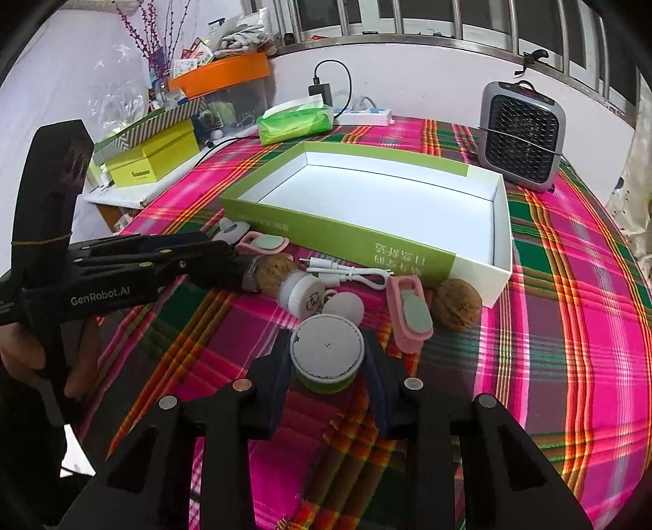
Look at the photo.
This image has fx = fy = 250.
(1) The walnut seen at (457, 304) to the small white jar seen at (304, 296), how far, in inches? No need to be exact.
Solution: They're about 3 inches apart.
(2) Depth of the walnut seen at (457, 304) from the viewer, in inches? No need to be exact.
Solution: Around 5 inches.
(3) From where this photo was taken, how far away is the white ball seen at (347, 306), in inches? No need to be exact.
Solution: I'd say 6 inches.
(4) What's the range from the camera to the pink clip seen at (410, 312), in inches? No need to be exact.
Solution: 5 inches.
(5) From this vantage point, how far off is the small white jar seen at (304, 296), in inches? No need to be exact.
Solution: Approximately 6 inches.
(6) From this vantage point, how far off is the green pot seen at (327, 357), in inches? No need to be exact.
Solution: 4 inches, roughly.
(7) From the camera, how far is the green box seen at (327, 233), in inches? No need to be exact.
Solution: It's roughly 7 inches from the lens.
